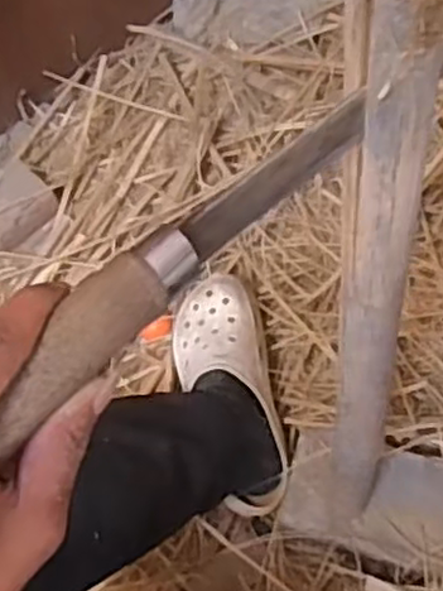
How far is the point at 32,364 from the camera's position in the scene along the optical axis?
29.3 centimetres

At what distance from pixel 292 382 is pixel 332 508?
0.157 m

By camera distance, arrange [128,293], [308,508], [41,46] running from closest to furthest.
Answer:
[128,293] → [308,508] → [41,46]

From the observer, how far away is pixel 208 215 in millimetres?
329

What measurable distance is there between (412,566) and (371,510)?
0.064 metres

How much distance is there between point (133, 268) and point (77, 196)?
811 millimetres

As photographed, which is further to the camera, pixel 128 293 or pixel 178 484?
pixel 178 484

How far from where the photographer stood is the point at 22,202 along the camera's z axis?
1.043 meters

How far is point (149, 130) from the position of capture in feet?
3.714

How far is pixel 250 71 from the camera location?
113.6 centimetres

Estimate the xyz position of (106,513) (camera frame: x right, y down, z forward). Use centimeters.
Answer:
(-9.0, 17.0, 67.1)

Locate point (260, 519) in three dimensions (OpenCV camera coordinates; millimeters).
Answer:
(41, 228, 867)

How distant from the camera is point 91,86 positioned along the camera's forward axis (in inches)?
45.44

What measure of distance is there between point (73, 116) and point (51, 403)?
903 mm

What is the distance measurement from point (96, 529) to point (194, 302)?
332 millimetres

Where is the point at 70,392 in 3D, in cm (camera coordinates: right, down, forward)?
(-5.4, 3.4, 30.2)

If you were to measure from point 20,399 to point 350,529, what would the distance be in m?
0.595

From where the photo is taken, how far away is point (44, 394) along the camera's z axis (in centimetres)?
29.5

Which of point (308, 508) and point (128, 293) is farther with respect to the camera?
point (308, 508)

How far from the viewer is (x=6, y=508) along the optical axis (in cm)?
28.3

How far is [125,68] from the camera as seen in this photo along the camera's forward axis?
3.838 ft

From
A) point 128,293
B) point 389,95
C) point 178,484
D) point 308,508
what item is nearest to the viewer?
point 128,293

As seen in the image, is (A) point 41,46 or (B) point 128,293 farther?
(A) point 41,46
